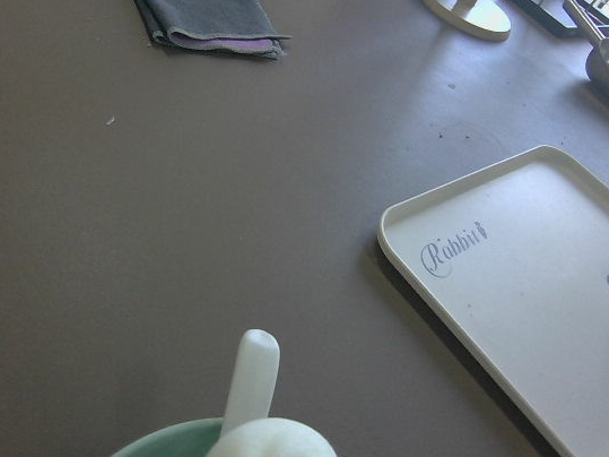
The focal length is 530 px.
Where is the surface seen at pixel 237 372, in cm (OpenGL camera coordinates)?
(-2.6, -5.6, -20.3)

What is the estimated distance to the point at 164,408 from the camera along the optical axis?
24.7 centimetres

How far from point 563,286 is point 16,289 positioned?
383 mm

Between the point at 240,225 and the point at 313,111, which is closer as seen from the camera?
the point at 240,225

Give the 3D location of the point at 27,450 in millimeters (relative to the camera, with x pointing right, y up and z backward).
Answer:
(-115, -92, -215)

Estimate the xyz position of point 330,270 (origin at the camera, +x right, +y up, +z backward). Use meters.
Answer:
(0.017, -0.028, -0.342)

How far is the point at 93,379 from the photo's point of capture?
0.243m

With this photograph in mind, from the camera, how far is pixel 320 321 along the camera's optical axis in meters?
0.313

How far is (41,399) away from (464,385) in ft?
0.767

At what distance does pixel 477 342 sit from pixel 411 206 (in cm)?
11.4

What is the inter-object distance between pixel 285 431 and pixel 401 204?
26.5cm

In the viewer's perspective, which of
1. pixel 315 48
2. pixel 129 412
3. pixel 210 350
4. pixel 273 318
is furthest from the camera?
pixel 315 48

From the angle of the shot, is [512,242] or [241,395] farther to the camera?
[512,242]

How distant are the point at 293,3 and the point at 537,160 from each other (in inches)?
12.21

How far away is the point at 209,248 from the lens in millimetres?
319

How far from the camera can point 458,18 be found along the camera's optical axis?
2.332 ft

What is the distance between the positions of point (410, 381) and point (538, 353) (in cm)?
11.0

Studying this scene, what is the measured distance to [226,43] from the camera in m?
0.466

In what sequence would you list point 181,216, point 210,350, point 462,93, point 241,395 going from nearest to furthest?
1. point 241,395
2. point 210,350
3. point 181,216
4. point 462,93

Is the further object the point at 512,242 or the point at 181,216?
the point at 512,242

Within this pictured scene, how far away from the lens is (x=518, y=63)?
2.322 ft

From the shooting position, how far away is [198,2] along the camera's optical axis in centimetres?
48.5

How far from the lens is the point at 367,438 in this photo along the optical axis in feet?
0.902
